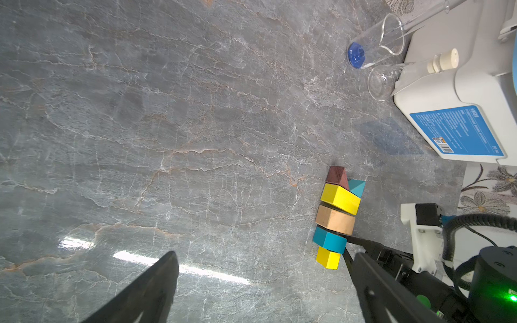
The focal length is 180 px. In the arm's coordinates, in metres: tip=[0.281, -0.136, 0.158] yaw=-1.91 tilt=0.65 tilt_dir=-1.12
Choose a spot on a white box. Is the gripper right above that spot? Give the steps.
White box: pixel (475, 92)
Where the gripper would land: (206, 201)
Gap right in the image ≈ 0.391 m
Gap up in the image ≈ 0.148 m
Image right, in the arm's axes = (cos(yaw), sin(yaw)) = (cos(-1.91), sin(-1.91)) = (-0.333, -0.943)
Image up, in the arm's axes = (-sin(yaw), cos(yaw)) = (0.943, -0.333)
Move = gap right * image right + gap up * image up = 0.391 * (-0.333, -0.943) + 0.148 * (0.943, -0.333) = (0.009, -0.418) m
New position = tip + move = (0.281, -0.136) + (0.009, -0.418) = (0.290, -0.554) m
Distance to move = sqrt(0.009^2 + (-0.418)^2) = 0.418 m
Lined up (within 0.02 m)? 0.418 >= 0.02, so no
